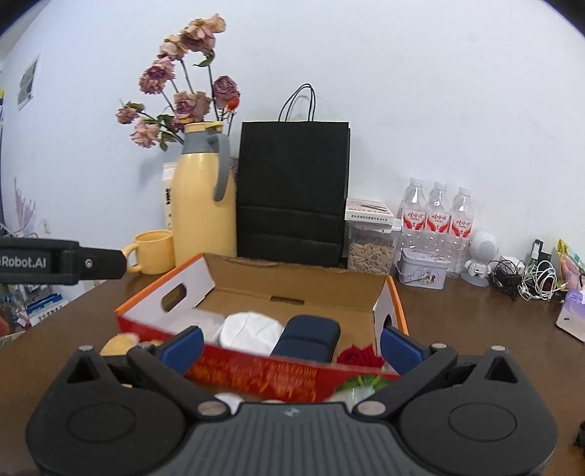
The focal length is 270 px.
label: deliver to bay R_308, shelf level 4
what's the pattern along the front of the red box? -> it has a row of pale, whitish marks running along the red front.
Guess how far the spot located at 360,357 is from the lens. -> 10.9 inches
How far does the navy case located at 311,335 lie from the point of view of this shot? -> 12.9 inches
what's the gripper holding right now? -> nothing
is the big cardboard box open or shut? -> open
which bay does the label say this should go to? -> the label says it should go to bay R_308.
